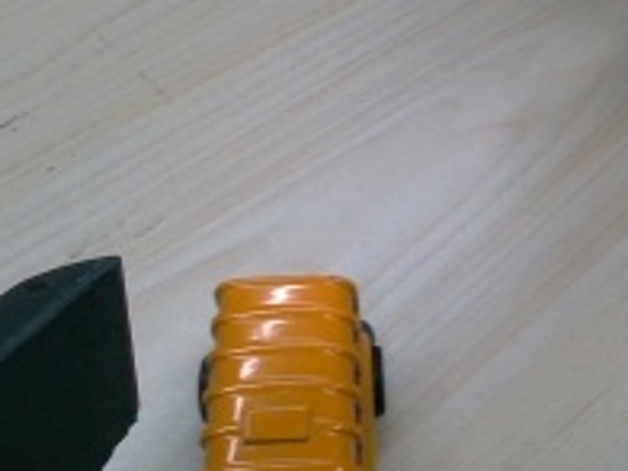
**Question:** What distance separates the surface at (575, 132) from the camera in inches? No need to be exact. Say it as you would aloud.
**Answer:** Eight inches.

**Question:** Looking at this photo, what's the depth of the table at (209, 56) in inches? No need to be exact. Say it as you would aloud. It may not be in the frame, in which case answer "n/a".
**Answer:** Ten inches.

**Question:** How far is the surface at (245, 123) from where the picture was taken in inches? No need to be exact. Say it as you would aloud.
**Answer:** Nine inches.

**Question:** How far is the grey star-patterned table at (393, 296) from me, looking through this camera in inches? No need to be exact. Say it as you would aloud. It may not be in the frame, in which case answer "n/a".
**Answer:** n/a

